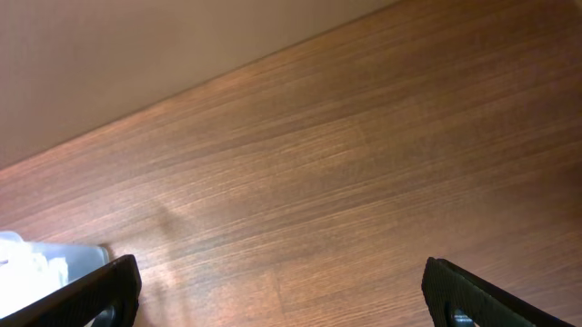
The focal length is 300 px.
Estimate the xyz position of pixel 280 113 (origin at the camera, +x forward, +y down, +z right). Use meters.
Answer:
(0.415, -0.068, -0.011)

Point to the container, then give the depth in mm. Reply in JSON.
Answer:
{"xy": [63, 254], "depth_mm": 341}

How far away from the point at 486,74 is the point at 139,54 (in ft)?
1.436

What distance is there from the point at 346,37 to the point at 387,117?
13.4cm

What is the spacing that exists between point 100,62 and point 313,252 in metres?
0.342

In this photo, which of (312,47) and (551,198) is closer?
(551,198)

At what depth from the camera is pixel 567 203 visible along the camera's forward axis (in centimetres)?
33.6

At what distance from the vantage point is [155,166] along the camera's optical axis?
0.429m

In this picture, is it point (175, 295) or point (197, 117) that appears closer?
point (175, 295)

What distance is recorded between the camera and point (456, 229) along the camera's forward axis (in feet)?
1.143

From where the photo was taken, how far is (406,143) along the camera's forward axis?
1.242 ft

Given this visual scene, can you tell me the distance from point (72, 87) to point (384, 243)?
0.432 meters

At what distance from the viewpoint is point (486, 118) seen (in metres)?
0.369

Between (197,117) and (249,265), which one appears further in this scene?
(197,117)

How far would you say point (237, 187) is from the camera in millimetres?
402

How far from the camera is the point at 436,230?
35.2cm

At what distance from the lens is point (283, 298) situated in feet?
1.191

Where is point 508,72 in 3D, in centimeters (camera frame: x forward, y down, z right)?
(37.7, -11.7, 28.5)
